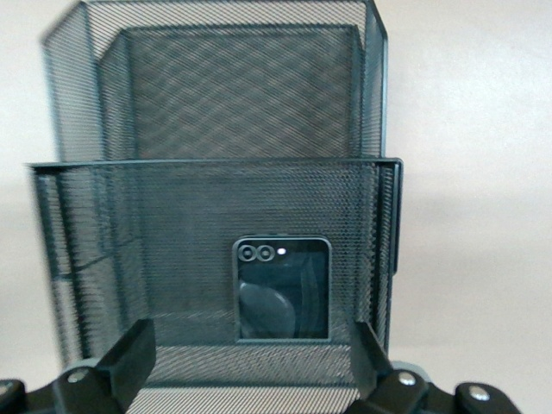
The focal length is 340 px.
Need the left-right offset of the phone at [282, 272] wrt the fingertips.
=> It's 1.5 centimeters right.
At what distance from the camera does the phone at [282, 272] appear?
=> Roughly 24.9 centimeters.
